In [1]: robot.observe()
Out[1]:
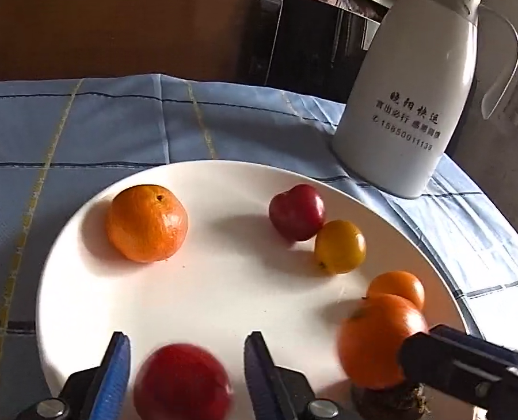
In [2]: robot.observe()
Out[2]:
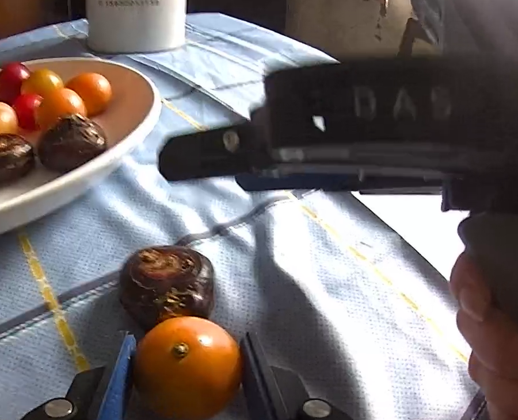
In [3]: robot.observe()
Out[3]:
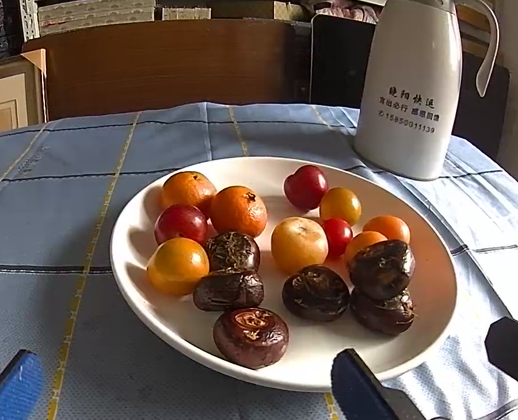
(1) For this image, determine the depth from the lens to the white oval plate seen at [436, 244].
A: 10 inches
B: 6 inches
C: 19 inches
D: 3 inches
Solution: A
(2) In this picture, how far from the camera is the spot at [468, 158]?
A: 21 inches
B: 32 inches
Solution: A
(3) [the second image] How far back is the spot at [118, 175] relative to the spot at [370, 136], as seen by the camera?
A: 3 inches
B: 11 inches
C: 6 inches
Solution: C
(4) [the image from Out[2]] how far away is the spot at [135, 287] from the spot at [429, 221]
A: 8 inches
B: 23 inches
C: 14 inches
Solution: A
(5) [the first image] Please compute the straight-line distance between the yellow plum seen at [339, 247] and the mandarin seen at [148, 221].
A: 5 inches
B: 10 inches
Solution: A
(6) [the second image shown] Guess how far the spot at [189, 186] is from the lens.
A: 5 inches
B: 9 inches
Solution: B
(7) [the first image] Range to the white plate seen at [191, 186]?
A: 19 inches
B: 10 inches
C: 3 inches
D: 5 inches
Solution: B
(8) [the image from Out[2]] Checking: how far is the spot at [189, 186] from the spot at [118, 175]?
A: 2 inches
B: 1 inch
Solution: A
